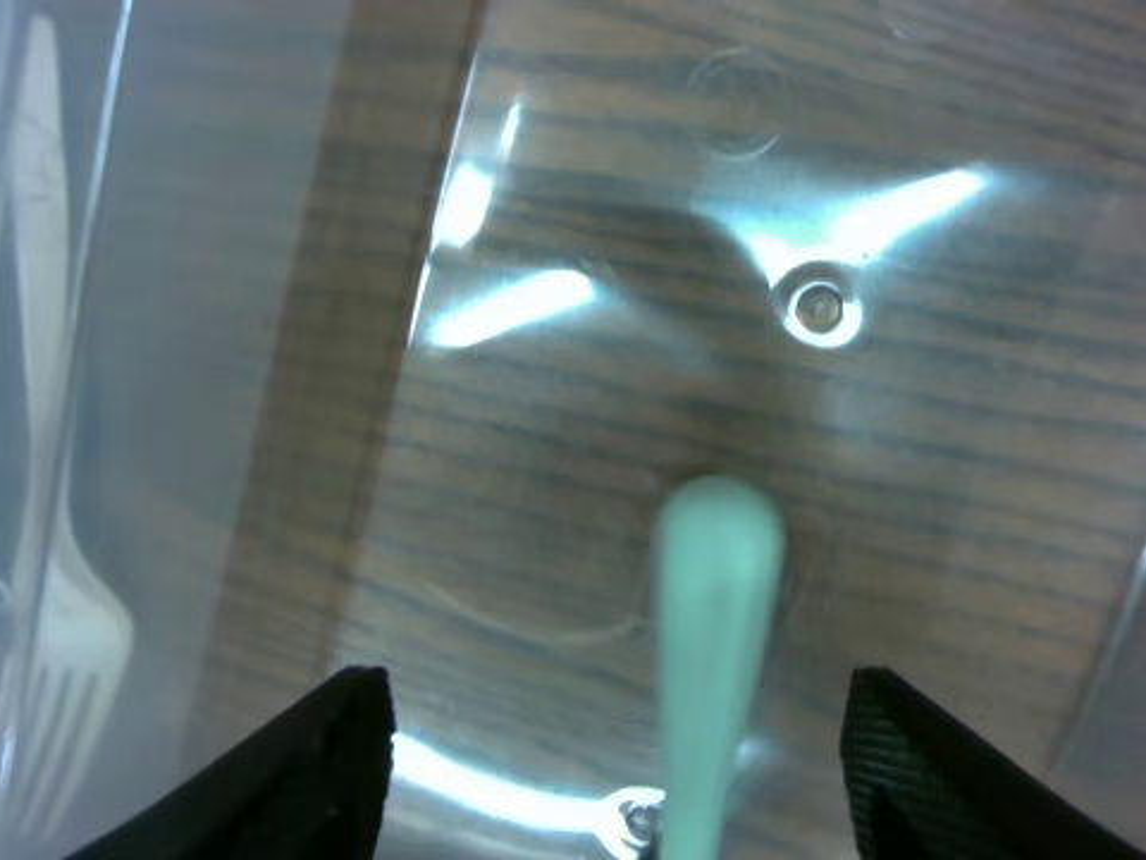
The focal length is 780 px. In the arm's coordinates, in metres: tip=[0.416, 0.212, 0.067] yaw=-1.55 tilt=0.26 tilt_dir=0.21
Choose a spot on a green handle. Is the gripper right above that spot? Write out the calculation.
Green handle: pixel (719, 536)
Where the gripper would land: (622, 529)
Offset right in the image ≈ 0.020 m
Offset up in the image ≈ 0.003 m
Image right, in the arm's axes = (cos(yaw), sin(yaw)) = (cos(-1.55), sin(-1.55)) = (0.021, -1.000)
Image up, in the arm's axes = (-sin(yaw), cos(yaw)) = (1.000, 0.021)
Move = offset right × image right + offset up × image up = 0.020 × (0.021, -1.000) + 0.003 × (1.000, 0.021) = (0.003, -0.020) m
Goal = tip + move = (0.416, 0.212) + (0.003, -0.020) = (0.419, 0.192) m
Distance to move = √(0.003² + (-0.020)²) = 0.02022 m
Lined up (within 0.02 m)? 0.02022 ≥ 0.02, so no
